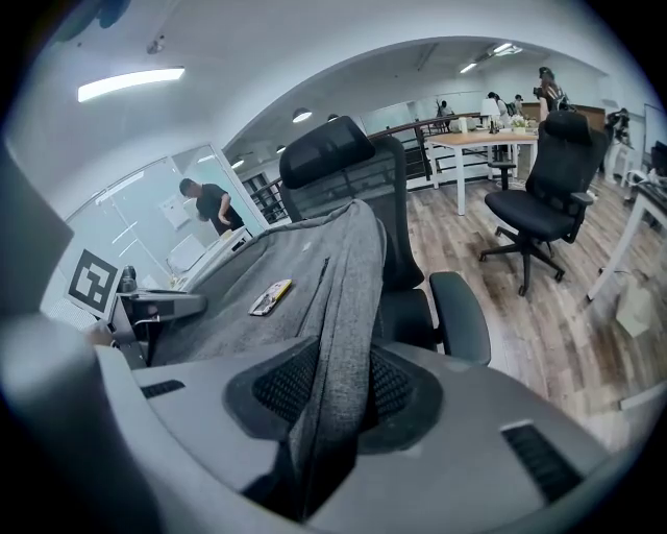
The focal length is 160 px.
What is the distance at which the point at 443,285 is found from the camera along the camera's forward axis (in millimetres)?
332

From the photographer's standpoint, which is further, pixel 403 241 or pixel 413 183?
pixel 413 183

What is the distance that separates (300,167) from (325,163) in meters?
0.099

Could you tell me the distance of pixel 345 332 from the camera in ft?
0.343

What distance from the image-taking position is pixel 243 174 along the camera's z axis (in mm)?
3908

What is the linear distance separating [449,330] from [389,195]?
1.461 ft

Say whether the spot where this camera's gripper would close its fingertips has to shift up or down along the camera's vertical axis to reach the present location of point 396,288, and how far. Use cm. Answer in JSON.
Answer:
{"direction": "down", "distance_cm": 4.7}

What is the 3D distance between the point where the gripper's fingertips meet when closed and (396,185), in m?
0.542

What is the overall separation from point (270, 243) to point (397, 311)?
48.6cm

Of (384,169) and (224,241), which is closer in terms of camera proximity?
(384,169)

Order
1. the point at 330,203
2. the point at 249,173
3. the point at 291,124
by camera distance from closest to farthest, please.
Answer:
the point at 330,203 → the point at 291,124 → the point at 249,173

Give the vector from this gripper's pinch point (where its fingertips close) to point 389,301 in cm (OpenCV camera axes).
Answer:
(22.2, 9.5, 48.2)

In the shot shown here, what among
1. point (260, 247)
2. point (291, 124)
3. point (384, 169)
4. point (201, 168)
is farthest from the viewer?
point (291, 124)

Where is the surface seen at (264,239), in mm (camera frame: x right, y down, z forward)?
(-141, -50, 300)

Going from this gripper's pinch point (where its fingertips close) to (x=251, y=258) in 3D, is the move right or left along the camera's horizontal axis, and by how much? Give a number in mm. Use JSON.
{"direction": "left", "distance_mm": 142}

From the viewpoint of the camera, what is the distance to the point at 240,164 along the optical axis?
364.2cm

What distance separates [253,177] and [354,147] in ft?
16.426

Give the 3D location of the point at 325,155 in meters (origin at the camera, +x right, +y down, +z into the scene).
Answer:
(-0.030, -0.380, 0.489)

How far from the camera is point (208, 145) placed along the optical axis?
2250 millimetres

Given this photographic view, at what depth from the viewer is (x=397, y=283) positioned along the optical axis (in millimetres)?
604

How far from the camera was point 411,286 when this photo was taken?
60.0 centimetres

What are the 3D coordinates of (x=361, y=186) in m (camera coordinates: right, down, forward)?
(0.096, -0.281, 0.529)

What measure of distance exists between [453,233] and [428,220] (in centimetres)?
37.3

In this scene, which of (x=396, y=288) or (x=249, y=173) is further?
(x=249, y=173)

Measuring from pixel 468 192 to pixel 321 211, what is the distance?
2.365 meters

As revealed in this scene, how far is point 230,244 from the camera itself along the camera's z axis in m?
1.272

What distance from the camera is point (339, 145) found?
45.5 centimetres
